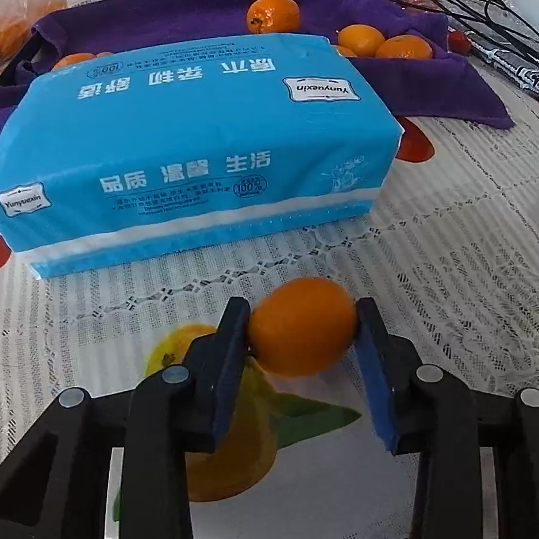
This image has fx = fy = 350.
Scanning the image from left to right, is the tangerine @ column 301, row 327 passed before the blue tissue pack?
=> No
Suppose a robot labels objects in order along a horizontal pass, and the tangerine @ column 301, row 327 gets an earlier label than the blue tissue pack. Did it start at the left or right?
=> Right
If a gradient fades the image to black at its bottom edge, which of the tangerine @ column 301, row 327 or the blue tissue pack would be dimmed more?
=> The tangerine
